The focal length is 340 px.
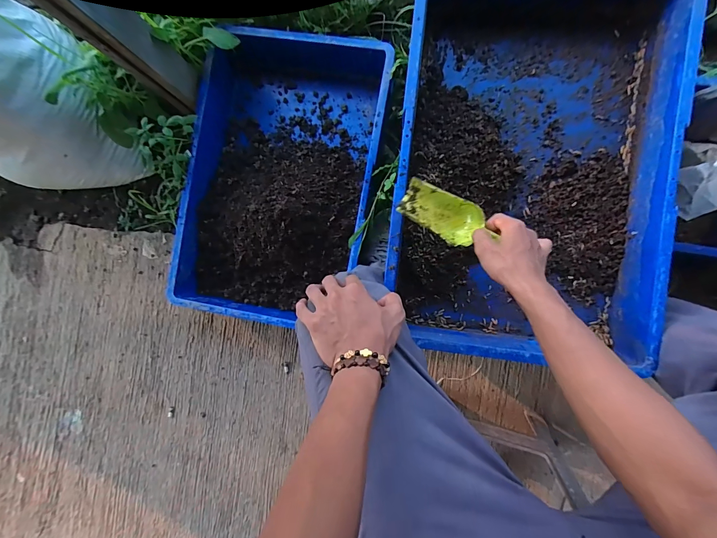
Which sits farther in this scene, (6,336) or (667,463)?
(6,336)

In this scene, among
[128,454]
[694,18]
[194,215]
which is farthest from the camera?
[128,454]

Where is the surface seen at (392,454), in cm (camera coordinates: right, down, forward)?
(3.6, 20.0, 36.4)

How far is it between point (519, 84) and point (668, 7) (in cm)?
25.3

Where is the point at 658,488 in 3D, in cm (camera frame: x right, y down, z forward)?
(25.3, 18.4, 28.4)

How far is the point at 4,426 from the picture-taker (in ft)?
3.499

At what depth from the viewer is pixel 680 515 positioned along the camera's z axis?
10.50 inches

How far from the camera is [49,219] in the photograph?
105.7 centimetres

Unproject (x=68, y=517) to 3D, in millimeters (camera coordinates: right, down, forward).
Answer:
(-867, 743, 1010)

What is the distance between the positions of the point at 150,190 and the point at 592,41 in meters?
1.185

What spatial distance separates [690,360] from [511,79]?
57.7cm

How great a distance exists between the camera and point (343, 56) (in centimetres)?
83.5

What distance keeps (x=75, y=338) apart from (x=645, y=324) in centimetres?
141.4

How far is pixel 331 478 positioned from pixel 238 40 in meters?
0.939

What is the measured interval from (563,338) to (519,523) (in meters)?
0.189

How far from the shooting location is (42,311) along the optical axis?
104.6 centimetres

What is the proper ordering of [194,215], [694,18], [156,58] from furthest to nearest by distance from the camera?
[194,215], [156,58], [694,18]

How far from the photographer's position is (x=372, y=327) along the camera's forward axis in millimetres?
374

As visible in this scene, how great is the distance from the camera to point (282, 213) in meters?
0.776

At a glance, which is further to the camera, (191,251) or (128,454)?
(128,454)

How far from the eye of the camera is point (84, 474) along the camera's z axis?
1.003m

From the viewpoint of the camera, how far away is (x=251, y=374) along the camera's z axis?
0.952 metres
